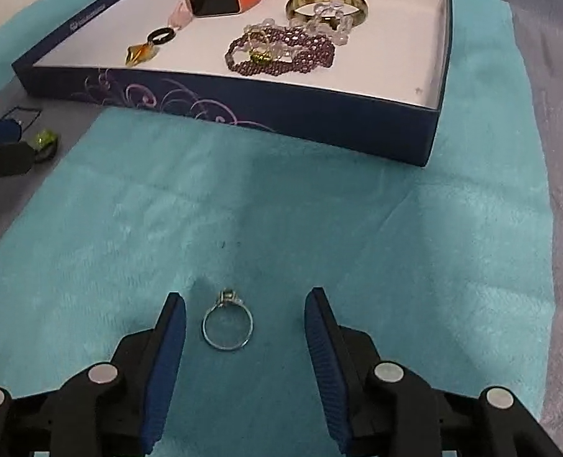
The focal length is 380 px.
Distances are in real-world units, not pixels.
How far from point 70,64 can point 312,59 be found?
0.668 feet

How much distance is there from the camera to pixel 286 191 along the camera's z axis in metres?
0.162

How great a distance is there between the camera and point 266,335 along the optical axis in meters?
0.127

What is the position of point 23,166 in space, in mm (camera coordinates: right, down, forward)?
(-138, -33, 169)

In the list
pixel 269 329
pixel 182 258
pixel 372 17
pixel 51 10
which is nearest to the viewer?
pixel 269 329

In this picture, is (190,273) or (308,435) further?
(190,273)

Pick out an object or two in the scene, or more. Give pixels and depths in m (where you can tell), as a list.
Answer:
- tray (241, 105): 0.175 m
- silver ring (228, 325)

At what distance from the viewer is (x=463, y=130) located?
0.566ft

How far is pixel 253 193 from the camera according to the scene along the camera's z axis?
0.163m

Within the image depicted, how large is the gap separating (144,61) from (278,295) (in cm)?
20.3

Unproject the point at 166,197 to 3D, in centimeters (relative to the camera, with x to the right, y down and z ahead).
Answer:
(-5.2, -1.4, 16.7)

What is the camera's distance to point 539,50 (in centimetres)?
20.9

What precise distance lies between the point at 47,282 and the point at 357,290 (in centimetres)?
13.2

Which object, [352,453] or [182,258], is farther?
[182,258]

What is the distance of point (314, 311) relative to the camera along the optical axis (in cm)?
11.1

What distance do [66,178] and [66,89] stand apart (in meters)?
0.081

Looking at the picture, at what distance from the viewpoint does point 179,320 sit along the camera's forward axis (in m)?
0.111

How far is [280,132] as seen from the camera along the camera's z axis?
180mm
